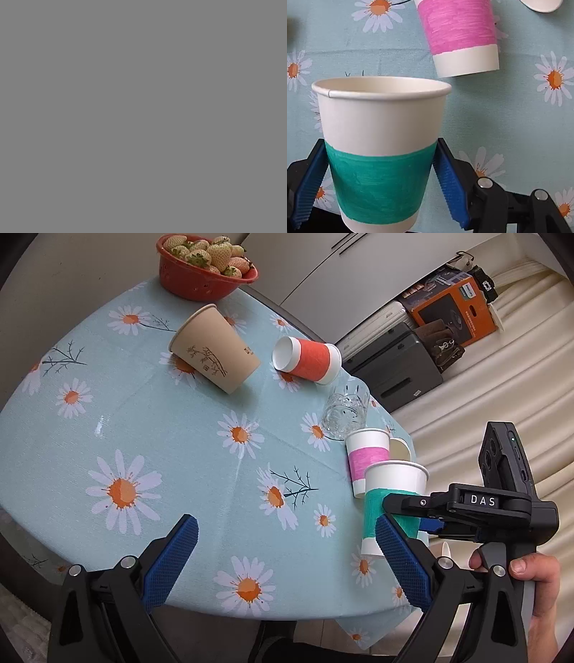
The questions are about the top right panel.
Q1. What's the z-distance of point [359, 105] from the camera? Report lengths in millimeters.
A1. around 76 millimeters

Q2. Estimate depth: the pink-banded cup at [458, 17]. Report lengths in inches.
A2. around 5.4 inches

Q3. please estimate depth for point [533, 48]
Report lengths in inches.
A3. around 7.5 inches

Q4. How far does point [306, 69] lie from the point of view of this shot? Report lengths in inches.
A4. around 8.3 inches

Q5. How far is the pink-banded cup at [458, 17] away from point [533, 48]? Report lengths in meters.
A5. around 0.105 meters

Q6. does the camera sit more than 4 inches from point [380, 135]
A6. no

